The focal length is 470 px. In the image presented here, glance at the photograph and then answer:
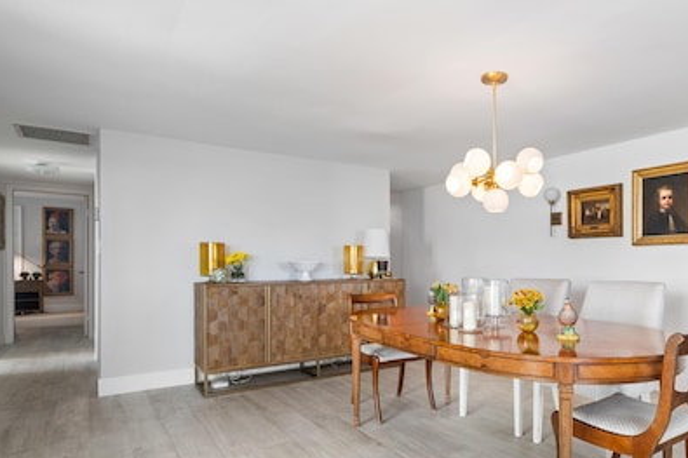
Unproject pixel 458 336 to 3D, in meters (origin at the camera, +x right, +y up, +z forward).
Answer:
(0.59, -0.55, 2.25)

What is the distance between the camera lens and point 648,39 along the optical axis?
2.20 metres

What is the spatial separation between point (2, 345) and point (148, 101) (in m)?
5.23

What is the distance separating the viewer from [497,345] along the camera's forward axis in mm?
1999

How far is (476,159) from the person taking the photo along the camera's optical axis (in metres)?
2.66

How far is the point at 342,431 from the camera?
307cm

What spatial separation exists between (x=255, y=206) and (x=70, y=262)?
25.4 ft

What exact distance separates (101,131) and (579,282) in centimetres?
453

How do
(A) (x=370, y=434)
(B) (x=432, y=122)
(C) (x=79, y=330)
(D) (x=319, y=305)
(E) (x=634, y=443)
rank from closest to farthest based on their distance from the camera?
1. (E) (x=634, y=443)
2. (A) (x=370, y=434)
3. (B) (x=432, y=122)
4. (D) (x=319, y=305)
5. (C) (x=79, y=330)

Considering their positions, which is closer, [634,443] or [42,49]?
[634,443]

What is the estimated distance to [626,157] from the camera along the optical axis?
400 centimetres

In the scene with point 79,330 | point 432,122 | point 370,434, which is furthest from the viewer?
point 79,330

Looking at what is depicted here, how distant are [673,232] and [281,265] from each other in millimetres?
3705

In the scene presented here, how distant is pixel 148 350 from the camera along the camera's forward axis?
4.47 metres

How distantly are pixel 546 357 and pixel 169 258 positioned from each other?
147 inches

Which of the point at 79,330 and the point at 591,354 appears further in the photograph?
the point at 79,330

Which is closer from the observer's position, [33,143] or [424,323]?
[424,323]

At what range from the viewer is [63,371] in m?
5.28

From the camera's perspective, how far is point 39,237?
11.0m

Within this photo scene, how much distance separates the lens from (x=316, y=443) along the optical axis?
9.51 feet

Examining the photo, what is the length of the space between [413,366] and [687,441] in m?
3.35

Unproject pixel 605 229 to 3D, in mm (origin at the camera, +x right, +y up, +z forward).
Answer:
(2506, 2, 4098)

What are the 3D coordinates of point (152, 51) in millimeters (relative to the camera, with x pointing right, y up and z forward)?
(-966, 916, 2792)
